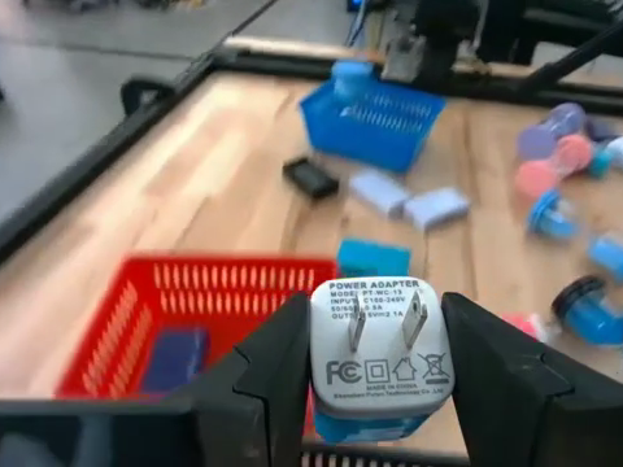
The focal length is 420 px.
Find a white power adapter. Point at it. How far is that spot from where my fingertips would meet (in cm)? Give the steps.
Where the fingertips would meet: pixel (378, 310), depth ~ 11.0 cm
White power adapter: pixel (375, 340), depth ~ 9.5 cm
Ahead = object depth - fingertip depth = 9.5 - 11.0 = -1.5 cm
Right of the fingertips ~ -0.2 cm
Down from the fingertips ~ 0.4 cm
Straight-line distance = sqrt(ahead**2 + right**2 + down**2) = sqrt((-1.5)**2 + (-0.2)**2 + 0.4**2) = 1.6 cm
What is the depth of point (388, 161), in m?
0.491
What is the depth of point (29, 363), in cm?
29.2
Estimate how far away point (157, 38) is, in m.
3.228
